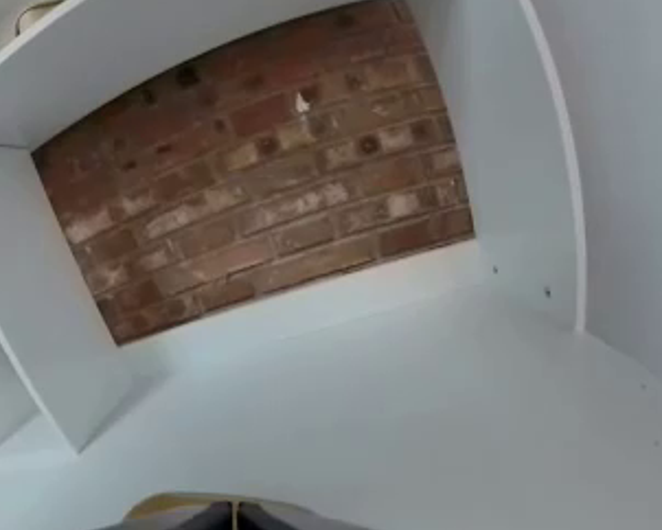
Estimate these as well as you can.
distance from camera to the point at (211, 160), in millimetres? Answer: 593
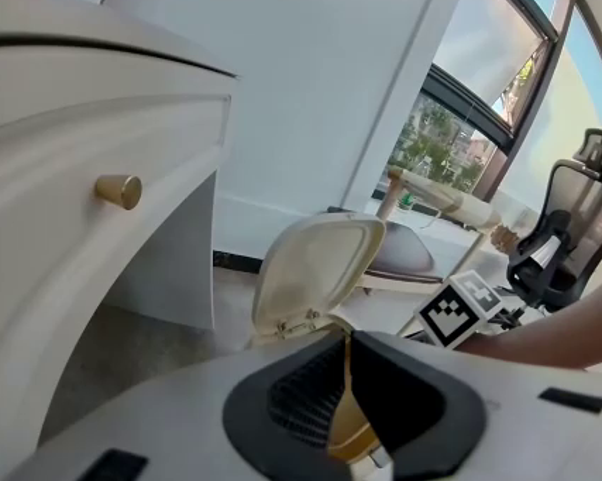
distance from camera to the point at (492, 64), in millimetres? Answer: 705
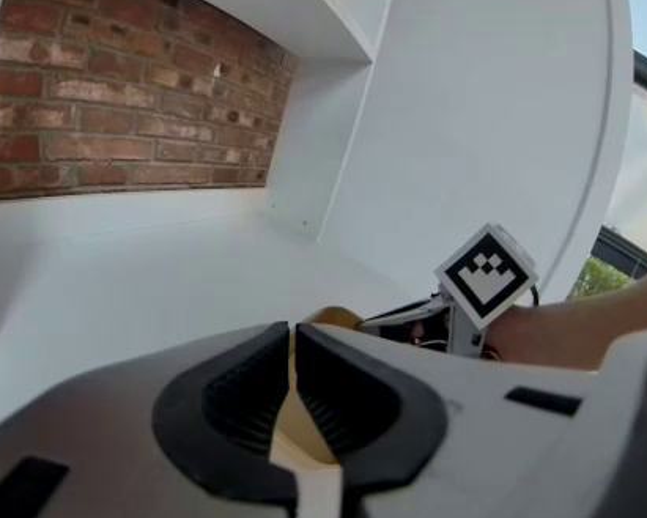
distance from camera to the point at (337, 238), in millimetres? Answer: 673
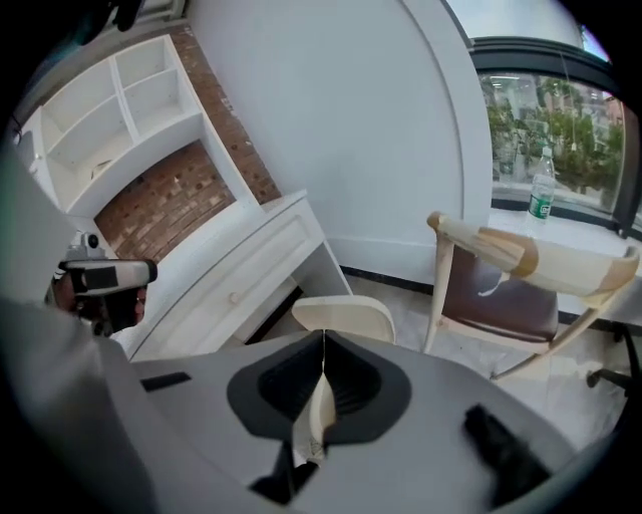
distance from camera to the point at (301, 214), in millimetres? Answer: 402
